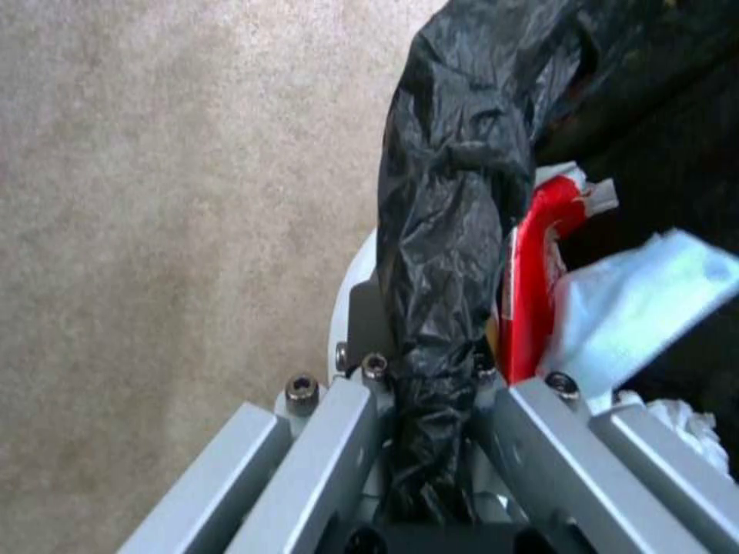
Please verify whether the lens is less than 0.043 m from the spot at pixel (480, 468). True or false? False.
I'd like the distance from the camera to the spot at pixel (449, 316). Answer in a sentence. In this image, the depth of the spot at pixel (449, 316) is roughly 0.097 m.
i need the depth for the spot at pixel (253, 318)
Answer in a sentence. From where the picture was taken, the spot at pixel (253, 318) is about 0.452 m away.
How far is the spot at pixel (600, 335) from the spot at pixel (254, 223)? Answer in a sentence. The real-world distance between the spot at pixel (600, 335) and the spot at pixel (254, 223) is approximately 0.415 m.
